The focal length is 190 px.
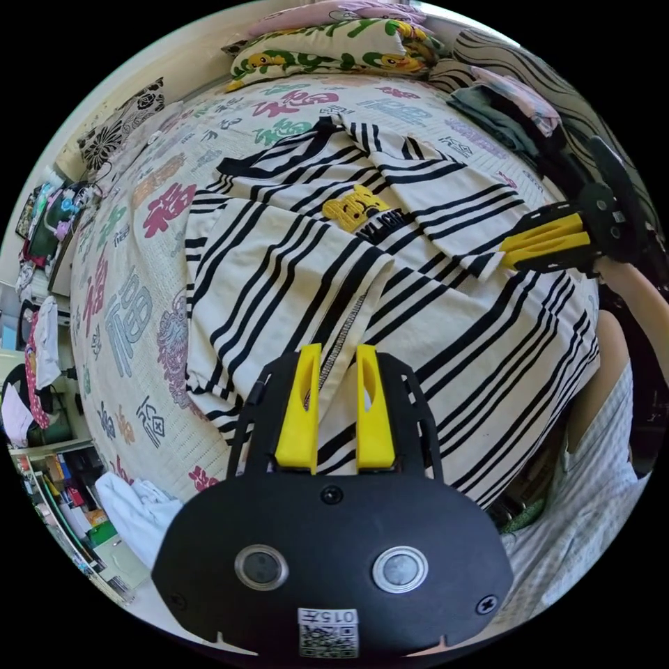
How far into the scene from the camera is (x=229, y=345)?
21.3 centimetres

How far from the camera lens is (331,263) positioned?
0.681 feet

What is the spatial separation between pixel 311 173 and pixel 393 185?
0.415 ft

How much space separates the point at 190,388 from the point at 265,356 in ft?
0.347

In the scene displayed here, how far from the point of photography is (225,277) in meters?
0.228

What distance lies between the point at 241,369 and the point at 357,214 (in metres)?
0.242

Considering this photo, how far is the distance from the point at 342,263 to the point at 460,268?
16.2cm

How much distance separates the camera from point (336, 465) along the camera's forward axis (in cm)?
19.3

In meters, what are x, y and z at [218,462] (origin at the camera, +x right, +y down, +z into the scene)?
(-0.173, 0.174, 0.215)

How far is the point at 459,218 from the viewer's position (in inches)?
8.90

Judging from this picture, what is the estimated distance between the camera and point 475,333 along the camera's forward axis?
0.208 meters

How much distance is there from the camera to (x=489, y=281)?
8.49 inches

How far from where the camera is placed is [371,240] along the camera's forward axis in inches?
8.93

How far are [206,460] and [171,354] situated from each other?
6.65 inches

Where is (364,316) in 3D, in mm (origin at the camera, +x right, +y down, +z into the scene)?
(27, -27, 206)

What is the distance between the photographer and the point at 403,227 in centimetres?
22.9

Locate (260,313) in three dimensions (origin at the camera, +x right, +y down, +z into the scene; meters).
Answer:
(-0.095, -0.033, 0.222)

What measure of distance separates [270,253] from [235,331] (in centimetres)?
10.6
